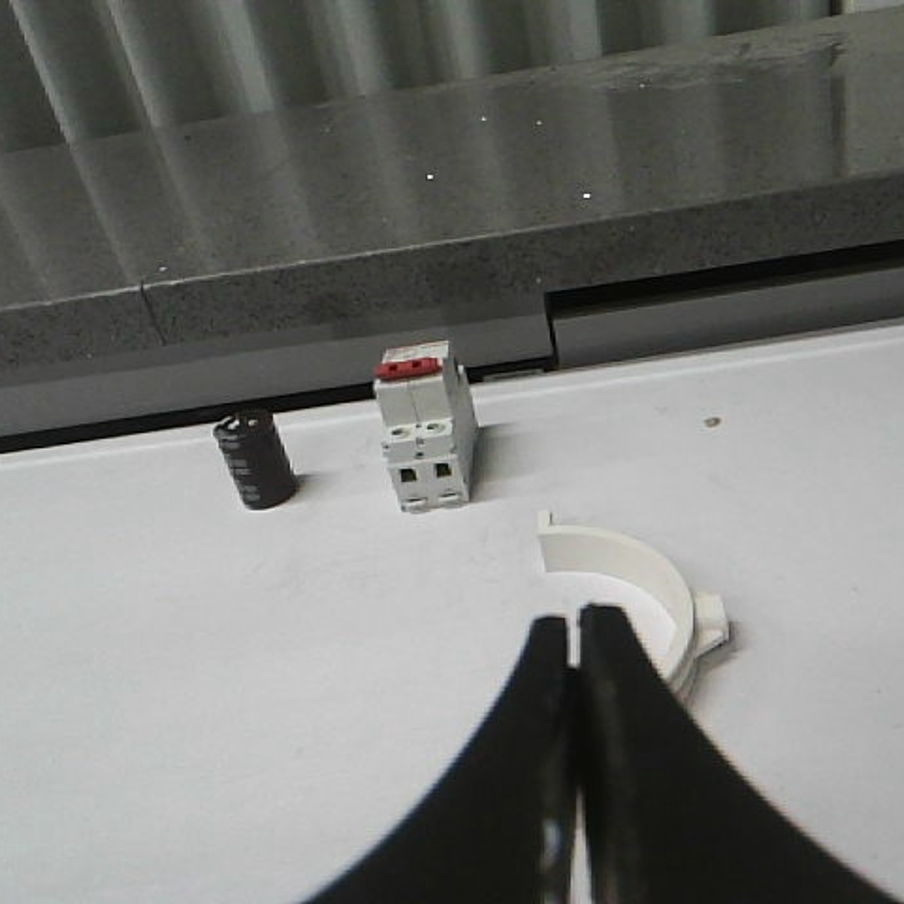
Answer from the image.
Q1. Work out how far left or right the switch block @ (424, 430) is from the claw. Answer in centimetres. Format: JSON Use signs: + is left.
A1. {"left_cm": 7.7}

